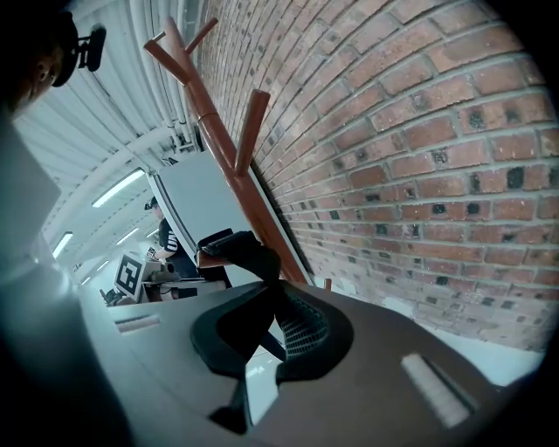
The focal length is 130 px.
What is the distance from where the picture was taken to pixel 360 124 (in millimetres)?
250

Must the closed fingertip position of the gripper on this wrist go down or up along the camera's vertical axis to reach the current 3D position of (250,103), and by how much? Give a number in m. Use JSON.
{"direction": "up", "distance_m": 0.158}

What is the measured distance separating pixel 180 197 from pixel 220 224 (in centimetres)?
25.5

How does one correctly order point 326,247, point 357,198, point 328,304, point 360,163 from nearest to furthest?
1. point 328,304
2. point 360,163
3. point 357,198
4. point 326,247

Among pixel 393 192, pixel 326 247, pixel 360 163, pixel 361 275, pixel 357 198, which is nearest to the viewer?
pixel 393 192

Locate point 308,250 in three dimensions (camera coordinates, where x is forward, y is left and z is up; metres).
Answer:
(0.865, -0.190, -0.204)

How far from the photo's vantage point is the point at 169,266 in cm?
20.1

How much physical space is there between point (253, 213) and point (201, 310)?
0.12 metres

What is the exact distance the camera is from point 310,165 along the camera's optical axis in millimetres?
466

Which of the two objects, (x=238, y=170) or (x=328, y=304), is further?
(x=238, y=170)

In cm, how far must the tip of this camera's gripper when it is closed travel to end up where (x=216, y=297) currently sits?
4.8

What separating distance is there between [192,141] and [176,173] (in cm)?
188.1

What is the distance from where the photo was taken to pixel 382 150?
245mm

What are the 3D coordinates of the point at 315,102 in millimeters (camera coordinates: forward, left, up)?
(298, -101, 337)

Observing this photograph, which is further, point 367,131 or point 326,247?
point 326,247

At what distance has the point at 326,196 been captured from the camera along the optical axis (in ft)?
1.61

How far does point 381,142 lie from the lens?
23.7 cm

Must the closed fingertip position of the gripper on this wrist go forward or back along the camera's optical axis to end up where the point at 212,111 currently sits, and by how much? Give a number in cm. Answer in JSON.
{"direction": "forward", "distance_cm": 2.6}

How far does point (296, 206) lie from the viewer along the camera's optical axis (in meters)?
0.70

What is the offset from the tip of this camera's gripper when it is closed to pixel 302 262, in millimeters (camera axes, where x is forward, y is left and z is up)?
(980, -195, -310)

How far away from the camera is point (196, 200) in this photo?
615 millimetres

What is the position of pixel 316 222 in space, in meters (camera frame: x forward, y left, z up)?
(0.630, -0.176, -0.011)

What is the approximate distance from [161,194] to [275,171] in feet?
2.01

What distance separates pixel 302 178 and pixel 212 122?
44.9cm

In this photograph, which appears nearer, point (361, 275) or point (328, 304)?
point (328, 304)

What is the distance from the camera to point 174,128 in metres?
1.26

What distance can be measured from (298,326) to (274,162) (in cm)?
68.0
